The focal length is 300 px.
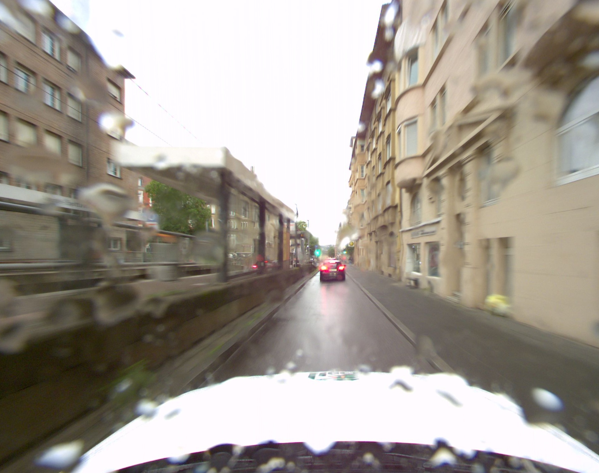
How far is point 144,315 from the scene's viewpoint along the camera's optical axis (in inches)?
139

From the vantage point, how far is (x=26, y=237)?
20552 millimetres

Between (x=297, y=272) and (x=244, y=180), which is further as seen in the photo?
(x=297, y=272)

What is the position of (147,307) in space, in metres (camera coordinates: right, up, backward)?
(-1.73, -0.81, -3.64)

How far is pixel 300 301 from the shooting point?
10.9 meters

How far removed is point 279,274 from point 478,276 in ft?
22.9

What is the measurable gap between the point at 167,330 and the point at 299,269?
48.4 feet

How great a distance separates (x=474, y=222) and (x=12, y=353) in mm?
9430

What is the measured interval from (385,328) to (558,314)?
3242 millimetres

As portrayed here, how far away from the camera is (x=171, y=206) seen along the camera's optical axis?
160 feet

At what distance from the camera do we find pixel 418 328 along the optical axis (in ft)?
19.0

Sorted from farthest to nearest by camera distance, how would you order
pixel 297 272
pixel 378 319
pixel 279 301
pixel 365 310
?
pixel 297 272
pixel 279 301
pixel 365 310
pixel 378 319

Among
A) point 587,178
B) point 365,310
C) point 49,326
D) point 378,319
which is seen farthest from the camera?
point 365,310

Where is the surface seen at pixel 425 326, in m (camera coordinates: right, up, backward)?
(2.66, -1.87, -6.06)

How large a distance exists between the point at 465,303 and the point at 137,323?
8552 mm

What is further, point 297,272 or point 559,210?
point 297,272

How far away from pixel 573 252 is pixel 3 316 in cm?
776

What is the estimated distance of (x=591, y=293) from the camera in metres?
4.45

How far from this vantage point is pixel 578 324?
184 inches

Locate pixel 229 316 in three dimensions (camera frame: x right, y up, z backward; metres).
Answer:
(-1.44, -1.68, -6.49)

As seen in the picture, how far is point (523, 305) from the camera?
241 inches

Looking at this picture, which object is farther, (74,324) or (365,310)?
(365,310)

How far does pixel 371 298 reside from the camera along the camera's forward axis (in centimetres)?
1066
